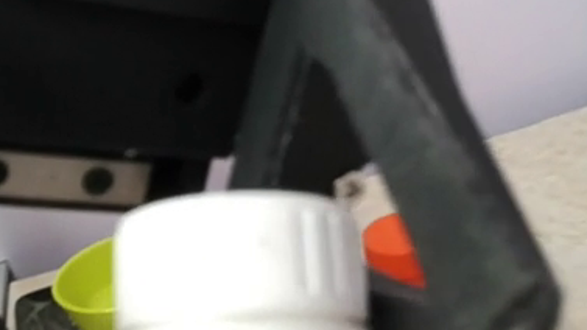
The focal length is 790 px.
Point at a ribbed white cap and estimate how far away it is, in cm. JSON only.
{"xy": [223, 256], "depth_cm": 7.9}
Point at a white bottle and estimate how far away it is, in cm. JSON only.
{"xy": [240, 287], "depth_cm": 7.7}
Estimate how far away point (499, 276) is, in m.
0.075
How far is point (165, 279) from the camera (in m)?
0.080
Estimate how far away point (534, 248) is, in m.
0.075
